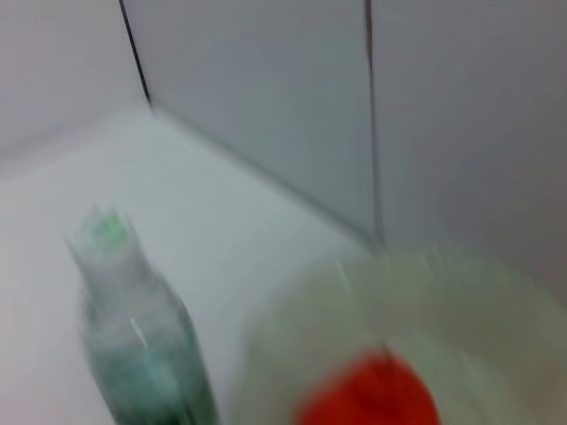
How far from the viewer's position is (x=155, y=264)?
2.021 ft

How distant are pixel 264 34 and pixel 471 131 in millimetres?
217

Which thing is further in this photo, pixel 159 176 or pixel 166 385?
pixel 159 176

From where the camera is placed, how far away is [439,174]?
456 mm

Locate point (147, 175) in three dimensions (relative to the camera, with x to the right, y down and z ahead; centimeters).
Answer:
(-15.9, -4.4, 75.6)

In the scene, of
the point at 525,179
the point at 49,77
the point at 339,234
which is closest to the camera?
the point at 525,179

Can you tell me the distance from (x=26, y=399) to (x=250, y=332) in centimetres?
17.9

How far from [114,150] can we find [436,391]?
52.7 centimetres

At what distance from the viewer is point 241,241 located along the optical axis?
626 mm

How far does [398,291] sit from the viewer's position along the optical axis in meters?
0.465

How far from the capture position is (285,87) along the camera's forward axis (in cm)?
56.4

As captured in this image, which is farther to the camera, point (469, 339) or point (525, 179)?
point (469, 339)

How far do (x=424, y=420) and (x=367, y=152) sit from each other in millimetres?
221

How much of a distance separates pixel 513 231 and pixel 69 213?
48.0 centimetres

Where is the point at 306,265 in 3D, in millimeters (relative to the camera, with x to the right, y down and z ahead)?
(21, 48, 582)

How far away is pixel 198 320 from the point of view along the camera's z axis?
546mm

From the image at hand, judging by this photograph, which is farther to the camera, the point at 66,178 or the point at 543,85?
the point at 66,178

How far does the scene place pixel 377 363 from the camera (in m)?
0.397

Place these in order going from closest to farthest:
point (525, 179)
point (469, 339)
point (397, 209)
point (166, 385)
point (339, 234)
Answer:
1. point (166, 385)
2. point (525, 179)
3. point (469, 339)
4. point (397, 209)
5. point (339, 234)

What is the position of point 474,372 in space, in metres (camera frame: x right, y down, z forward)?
(0.131, 0.110, 0.446)

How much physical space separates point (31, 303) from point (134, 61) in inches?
12.94

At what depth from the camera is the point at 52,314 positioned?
580 mm

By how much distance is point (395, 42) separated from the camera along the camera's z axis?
1.422 ft
